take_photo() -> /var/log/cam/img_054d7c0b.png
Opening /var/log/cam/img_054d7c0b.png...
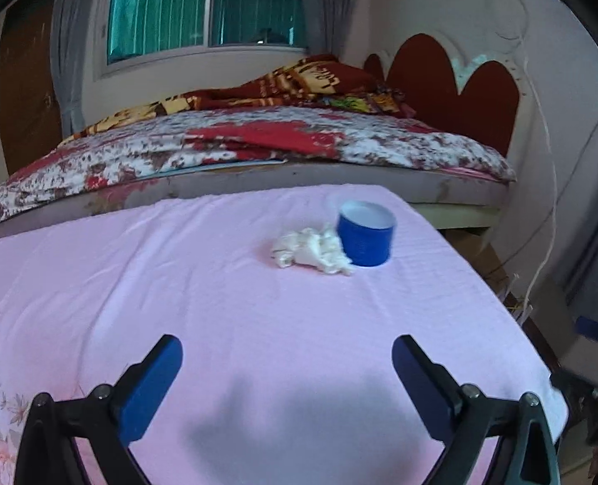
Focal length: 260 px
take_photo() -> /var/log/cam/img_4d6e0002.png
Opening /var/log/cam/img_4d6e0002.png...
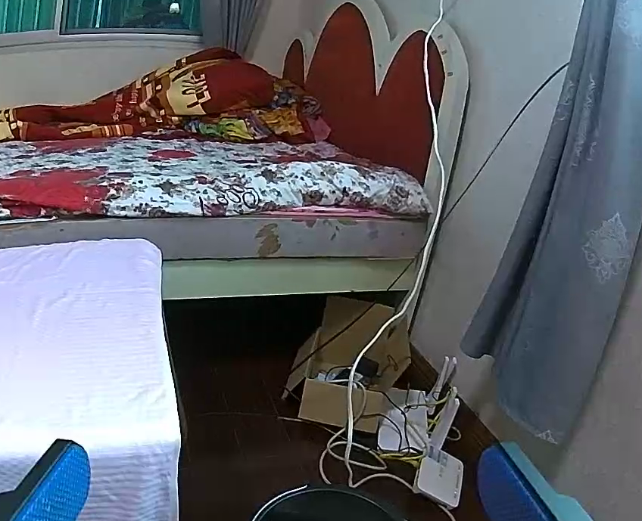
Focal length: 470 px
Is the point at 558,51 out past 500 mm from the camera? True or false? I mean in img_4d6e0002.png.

true

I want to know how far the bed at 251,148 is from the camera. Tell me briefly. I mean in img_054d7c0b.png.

The camera is 481 mm from the bed at 251,148.

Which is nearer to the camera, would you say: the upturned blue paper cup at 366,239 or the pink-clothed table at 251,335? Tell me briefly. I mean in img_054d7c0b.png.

The pink-clothed table is the nearer one.

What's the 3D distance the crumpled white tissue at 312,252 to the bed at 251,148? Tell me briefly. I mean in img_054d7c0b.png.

Best guess: 309 mm.

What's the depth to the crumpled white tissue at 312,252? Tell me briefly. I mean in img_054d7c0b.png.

I'd say 271 mm.

